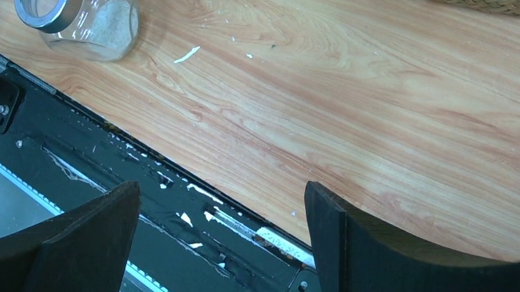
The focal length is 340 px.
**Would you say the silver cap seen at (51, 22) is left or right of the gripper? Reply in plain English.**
Left for the silver cap seen at (51, 22).

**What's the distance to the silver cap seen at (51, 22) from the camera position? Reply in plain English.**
It's 0.298 m away.

